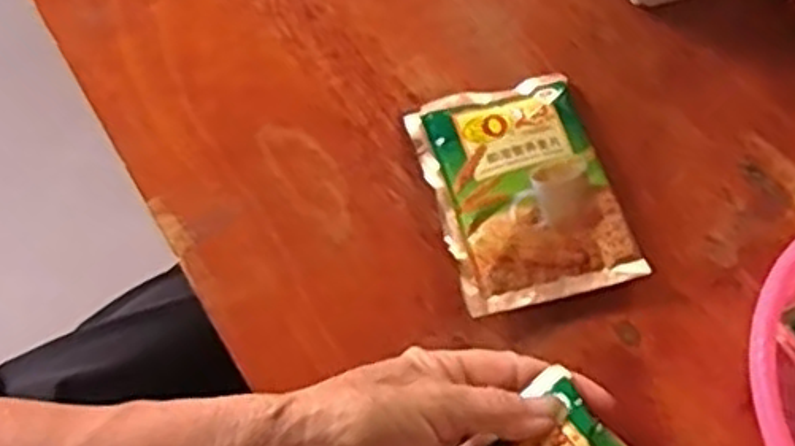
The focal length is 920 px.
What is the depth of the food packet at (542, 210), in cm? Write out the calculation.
Edge pixels: (490, 91), (563, 298)
True size: about 10.8 cm
Size in pixels = sqrt((563 - 490)^2 + (298 - 91)^2) = 219 px
Depth = focal length * true size / size in pixels = 920 * 10.8 / 219 = 45.4 cm
